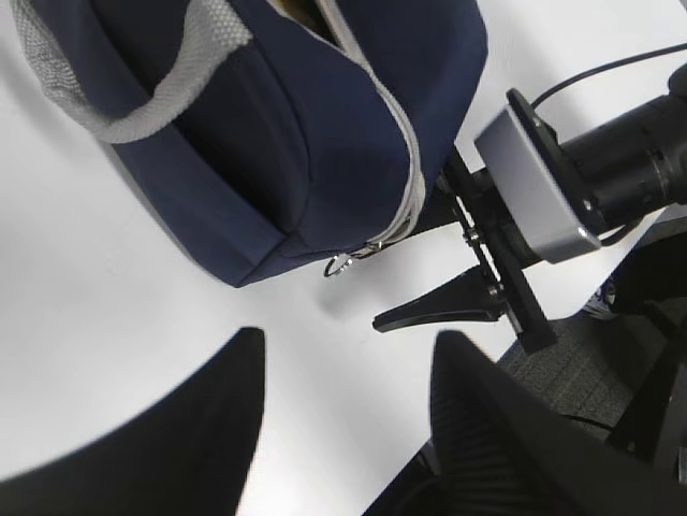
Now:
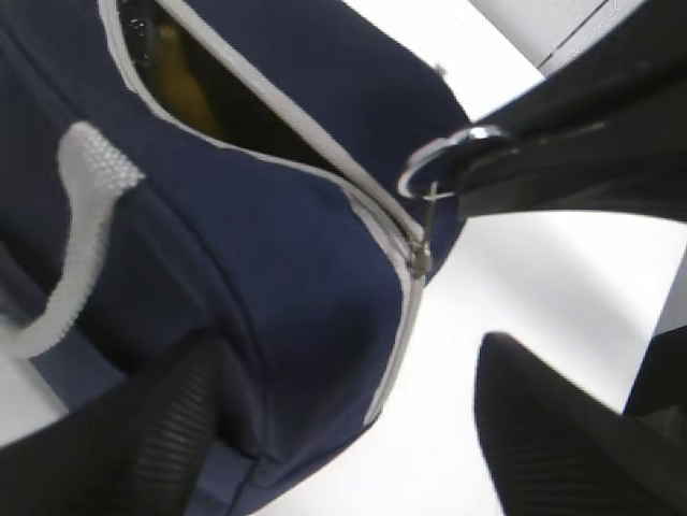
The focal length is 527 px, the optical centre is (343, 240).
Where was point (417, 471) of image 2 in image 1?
[418, 282]
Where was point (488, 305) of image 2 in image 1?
hidden
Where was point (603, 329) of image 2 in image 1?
hidden
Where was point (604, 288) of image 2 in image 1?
hidden
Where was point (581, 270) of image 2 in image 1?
hidden
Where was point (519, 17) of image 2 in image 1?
out of view
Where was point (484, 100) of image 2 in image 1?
out of view
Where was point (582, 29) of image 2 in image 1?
out of view
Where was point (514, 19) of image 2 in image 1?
out of view
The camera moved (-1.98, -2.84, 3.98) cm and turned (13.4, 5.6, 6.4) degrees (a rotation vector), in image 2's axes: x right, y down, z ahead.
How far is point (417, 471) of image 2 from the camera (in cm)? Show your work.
Same point in image 1: (418, 282)
Lens distortion: small
Without the rotation = (418, 282) rotated by (-13.4, -5.6, -6.4) degrees = (380, 403)
Shift in y = 403 - 471 = -68 px
Pixels from centre = 403 - 240 = 163 px
Depth = (focal length * move down - pixels from centre * move ahead) / shift = (527 * (-2.84) - 163 * 3.98) / (-68) = (-1496.68 - 648.74) / (-68) = -2145.42 / (-68) = 31.6 cm
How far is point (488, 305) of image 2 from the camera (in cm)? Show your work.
Same point in image 1: hidden, so can't triangulate
Estimated depth ~ 40.6 cm
